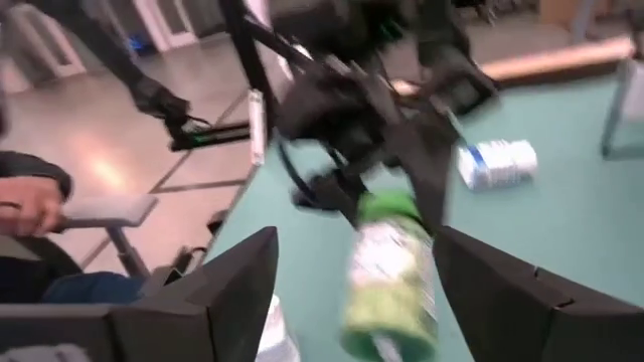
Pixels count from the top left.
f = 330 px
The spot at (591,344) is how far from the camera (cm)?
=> Maybe 5.0 cm.
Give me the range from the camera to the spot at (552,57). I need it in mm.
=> Roughly 651 mm from the viewpoint.
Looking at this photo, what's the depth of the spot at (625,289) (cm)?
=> Roughly 28.3 cm.
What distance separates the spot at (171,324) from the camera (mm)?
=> Somewhere near 46 mm.
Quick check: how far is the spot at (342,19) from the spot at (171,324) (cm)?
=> Estimated: 23.8 cm.
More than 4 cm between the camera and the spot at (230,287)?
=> yep
